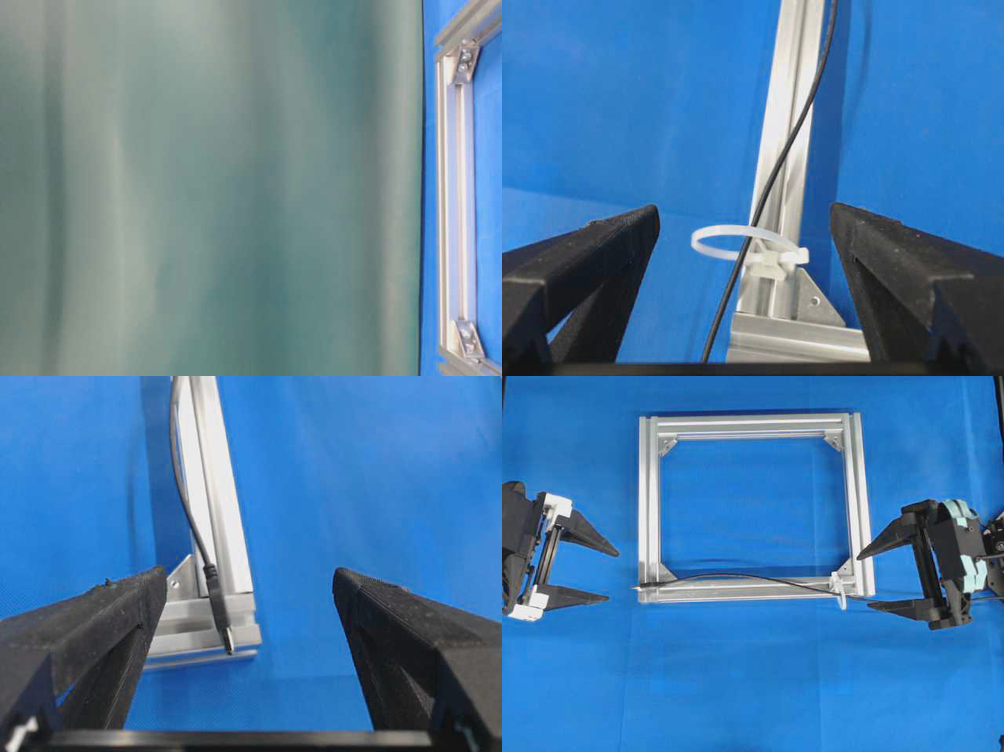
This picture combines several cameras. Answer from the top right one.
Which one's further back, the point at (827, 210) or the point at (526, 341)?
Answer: The point at (827, 210)
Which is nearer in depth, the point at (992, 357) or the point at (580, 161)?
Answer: The point at (992, 357)
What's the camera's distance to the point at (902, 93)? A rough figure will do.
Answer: 353 mm
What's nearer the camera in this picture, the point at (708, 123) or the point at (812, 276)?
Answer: The point at (812, 276)
